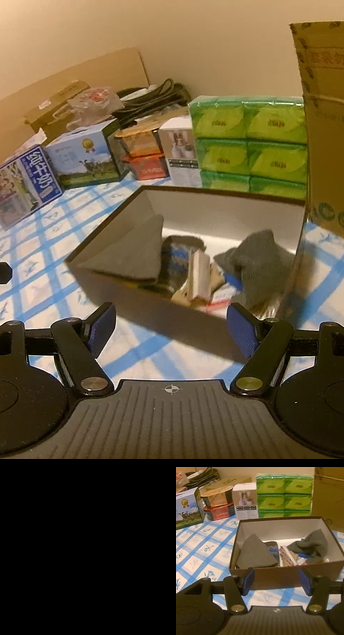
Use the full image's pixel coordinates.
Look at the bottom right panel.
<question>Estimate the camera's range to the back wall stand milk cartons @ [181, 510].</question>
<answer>I'd say 67.0 cm.</answer>
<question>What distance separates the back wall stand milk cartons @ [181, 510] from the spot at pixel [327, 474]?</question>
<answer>It comes to 79.5 cm.</answer>
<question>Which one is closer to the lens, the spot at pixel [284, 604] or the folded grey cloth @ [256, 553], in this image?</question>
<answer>The spot at pixel [284, 604] is nearer.</answer>
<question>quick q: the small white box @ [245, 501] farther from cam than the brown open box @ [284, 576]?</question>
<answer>yes</answer>
